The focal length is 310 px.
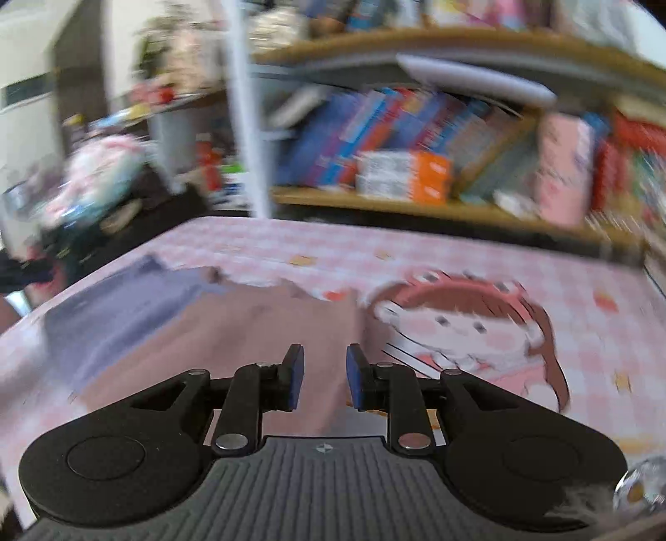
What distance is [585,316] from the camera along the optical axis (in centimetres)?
24.5

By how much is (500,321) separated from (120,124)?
3.841ft

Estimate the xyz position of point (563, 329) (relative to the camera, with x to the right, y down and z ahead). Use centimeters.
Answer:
(23.9, 5.2, 23.7)

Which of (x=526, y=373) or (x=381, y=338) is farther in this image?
(x=381, y=338)

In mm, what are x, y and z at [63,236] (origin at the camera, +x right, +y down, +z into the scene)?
(-645, -103, 568)

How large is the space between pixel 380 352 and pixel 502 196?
0.351 m

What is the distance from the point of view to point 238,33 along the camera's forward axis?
17.14 inches

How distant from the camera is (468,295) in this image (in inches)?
12.30

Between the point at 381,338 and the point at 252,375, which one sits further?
the point at 381,338

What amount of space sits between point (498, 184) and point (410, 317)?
0.325 m

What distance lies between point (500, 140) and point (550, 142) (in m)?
0.097

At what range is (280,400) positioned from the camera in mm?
90

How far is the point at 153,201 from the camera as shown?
625mm

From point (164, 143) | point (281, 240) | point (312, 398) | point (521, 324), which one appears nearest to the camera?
point (312, 398)

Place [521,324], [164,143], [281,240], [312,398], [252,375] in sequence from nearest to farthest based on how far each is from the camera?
[252,375], [312,398], [521,324], [281,240], [164,143]

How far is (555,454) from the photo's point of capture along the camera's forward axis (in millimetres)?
41

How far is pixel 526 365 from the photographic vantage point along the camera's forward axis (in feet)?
0.694

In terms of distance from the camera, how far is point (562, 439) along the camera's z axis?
0.044m

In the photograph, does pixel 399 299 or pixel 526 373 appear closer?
pixel 526 373

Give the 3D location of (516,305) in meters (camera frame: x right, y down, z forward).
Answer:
(0.206, 0.030, 0.284)

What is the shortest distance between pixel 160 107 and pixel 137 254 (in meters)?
0.478

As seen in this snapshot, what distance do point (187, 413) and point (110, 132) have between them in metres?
1.202

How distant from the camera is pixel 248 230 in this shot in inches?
22.15
